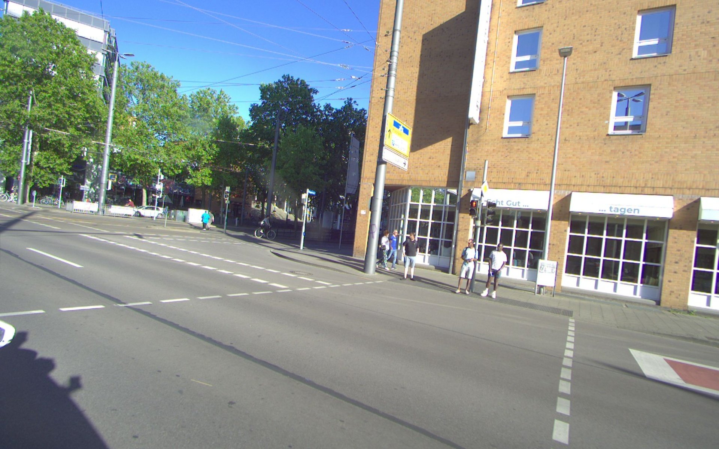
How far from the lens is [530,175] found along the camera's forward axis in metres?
15.5

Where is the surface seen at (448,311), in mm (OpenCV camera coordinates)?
(2107, 1799, 8969)

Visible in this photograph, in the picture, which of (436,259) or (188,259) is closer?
(188,259)

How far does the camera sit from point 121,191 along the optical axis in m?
73.3

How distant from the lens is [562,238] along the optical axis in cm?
1478

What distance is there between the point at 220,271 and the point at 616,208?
13.9 metres

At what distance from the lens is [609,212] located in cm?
1372

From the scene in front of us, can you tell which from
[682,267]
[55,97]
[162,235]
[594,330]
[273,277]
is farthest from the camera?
[55,97]

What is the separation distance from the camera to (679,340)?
29.8 feet

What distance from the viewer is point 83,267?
27.6 ft

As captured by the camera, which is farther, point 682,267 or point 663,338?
point 682,267

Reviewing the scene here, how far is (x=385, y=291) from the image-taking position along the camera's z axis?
35.8 ft

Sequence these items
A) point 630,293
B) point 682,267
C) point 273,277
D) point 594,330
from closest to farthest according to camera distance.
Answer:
point 594,330, point 273,277, point 682,267, point 630,293

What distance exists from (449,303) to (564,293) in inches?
280

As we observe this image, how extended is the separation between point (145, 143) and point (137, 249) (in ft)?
131

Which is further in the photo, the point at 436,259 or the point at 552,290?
the point at 436,259

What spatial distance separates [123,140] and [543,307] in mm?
49984

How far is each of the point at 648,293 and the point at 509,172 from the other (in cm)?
666

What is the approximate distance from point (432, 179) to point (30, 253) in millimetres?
14824

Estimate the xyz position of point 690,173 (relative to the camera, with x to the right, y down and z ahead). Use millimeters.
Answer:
(11484, -2040, 12885)

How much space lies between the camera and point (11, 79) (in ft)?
123

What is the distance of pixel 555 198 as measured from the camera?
49.1 feet

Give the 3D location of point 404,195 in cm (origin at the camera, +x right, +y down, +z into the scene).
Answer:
(229, -197, 1933)
